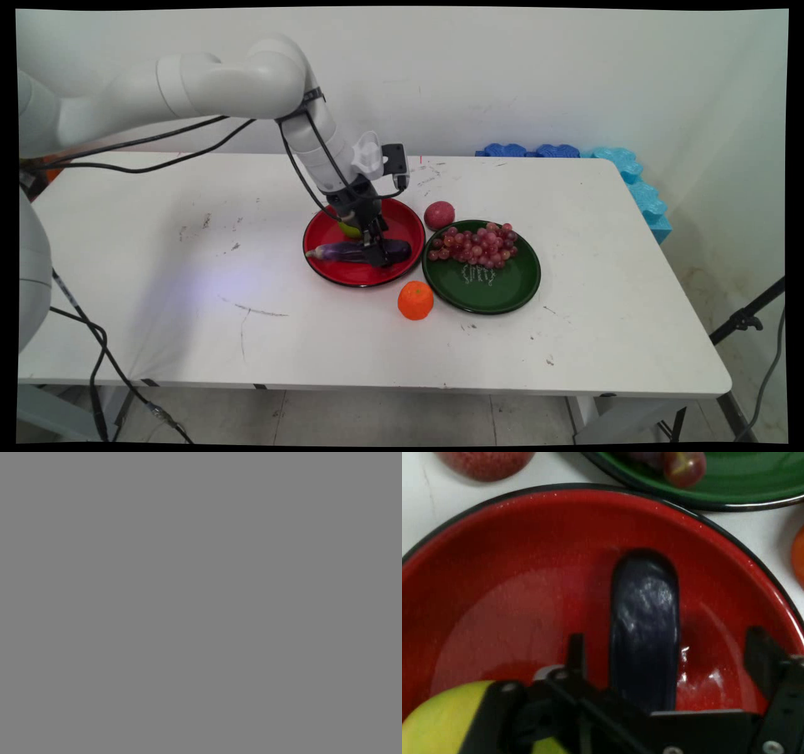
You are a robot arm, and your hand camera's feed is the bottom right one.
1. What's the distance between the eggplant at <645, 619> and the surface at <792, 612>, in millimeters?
71 mm
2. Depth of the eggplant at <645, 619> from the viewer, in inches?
7.8 in
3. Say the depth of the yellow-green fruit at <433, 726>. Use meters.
0.171 m
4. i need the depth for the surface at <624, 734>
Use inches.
4.1 in
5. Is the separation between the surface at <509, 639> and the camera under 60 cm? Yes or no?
yes
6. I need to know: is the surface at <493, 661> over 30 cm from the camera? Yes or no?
no
